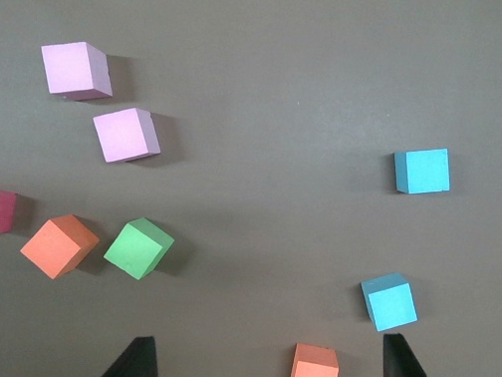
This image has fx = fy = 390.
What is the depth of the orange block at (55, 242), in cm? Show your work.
True size ≈ 6.9 cm
Opposite edges: (40, 228), (78, 262)
Apparent size = √((78 - 40)² + (262 - 228)²) = 51 px
Depth = focal length × true size / apparent size = 390 × 6.9 / 51 = 52.8 cm
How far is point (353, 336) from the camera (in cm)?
61.5
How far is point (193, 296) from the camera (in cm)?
60.2
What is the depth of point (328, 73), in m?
0.575
